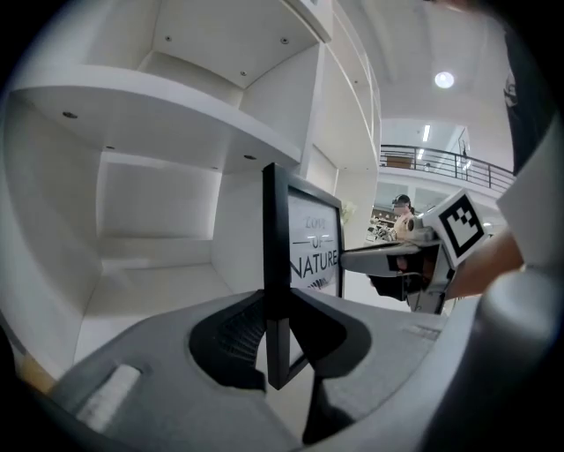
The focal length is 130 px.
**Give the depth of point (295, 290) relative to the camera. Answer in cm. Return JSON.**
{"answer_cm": 10}

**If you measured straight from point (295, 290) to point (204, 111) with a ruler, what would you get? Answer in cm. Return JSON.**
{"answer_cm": 15}

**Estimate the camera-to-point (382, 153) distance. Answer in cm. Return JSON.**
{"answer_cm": 384}

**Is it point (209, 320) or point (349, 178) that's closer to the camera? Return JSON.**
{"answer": "point (209, 320)"}

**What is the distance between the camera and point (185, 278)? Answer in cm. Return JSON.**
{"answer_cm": 23}

